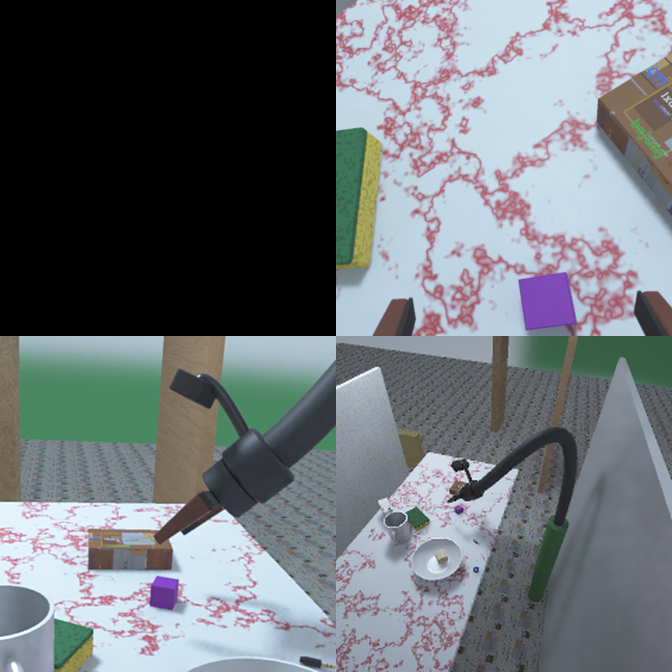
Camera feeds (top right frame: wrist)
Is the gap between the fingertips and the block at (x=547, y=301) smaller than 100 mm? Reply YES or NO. YES.
